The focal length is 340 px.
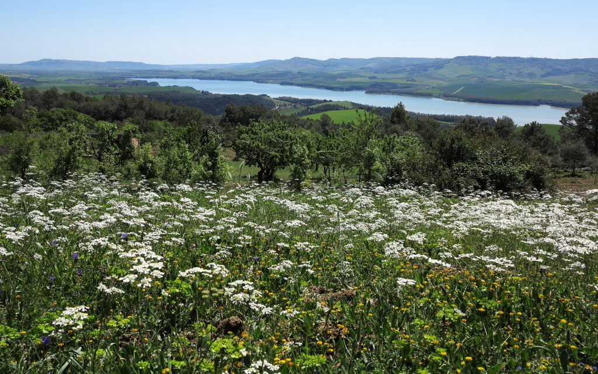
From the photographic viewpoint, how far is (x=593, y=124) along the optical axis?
61594 mm

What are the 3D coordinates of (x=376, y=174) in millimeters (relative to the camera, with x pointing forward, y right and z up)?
(29500, 6699, 1087)

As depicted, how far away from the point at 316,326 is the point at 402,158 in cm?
2511

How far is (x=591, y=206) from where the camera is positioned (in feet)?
51.4

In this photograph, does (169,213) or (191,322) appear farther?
(169,213)

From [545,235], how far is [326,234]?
20.5ft

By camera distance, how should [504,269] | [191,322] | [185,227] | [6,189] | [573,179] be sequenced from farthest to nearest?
[573,179] → [6,189] → [185,227] → [504,269] → [191,322]

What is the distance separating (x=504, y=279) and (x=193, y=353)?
5.43 meters

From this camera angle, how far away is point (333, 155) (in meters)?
41.5

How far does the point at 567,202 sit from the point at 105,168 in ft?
88.0

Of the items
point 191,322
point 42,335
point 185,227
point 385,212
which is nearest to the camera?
point 42,335

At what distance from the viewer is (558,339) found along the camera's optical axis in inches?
180

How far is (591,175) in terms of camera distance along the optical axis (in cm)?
4181

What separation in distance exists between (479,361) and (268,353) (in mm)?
2625

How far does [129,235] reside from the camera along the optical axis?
7.68 metres

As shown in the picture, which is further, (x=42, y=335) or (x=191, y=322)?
(x=191, y=322)

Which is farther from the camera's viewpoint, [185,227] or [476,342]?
[185,227]

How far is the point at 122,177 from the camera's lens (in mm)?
23453

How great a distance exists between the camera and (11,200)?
38.5ft

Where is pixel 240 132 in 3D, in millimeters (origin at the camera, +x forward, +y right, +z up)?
(36594, -6303, 5801)

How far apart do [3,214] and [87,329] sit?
24.4 ft

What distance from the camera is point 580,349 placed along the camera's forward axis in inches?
178

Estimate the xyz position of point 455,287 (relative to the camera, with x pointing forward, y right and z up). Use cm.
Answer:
(618, 284, -182)
